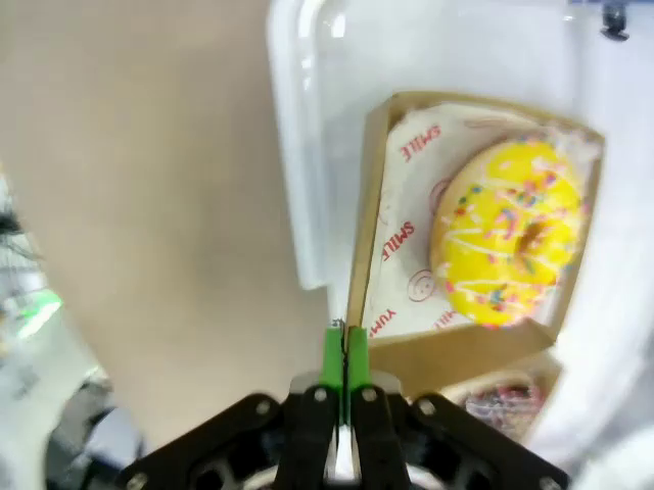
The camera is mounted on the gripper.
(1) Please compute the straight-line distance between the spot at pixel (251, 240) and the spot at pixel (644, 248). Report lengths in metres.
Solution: 0.301 metres
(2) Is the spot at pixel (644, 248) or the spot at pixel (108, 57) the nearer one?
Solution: the spot at pixel (108, 57)
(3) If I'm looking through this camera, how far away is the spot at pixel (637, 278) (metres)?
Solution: 0.231 metres
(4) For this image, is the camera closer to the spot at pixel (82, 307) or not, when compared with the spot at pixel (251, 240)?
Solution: no
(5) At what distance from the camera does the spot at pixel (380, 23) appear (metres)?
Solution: 0.152 metres
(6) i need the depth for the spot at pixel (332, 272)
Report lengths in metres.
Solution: 0.216 metres
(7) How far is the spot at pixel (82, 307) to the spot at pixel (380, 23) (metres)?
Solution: 0.328 metres
